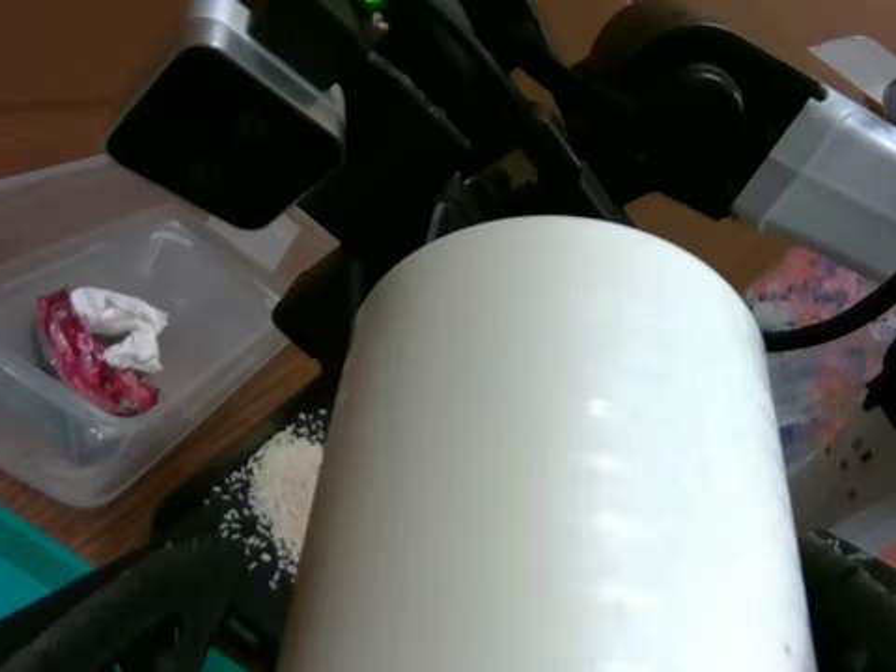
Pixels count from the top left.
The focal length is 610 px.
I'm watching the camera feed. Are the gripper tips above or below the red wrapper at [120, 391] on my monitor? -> below
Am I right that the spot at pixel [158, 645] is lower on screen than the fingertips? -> yes
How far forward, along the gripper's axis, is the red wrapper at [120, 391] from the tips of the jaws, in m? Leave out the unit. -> 0.292
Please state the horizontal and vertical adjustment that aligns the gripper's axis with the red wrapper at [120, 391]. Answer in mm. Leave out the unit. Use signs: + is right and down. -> [-274, 147]
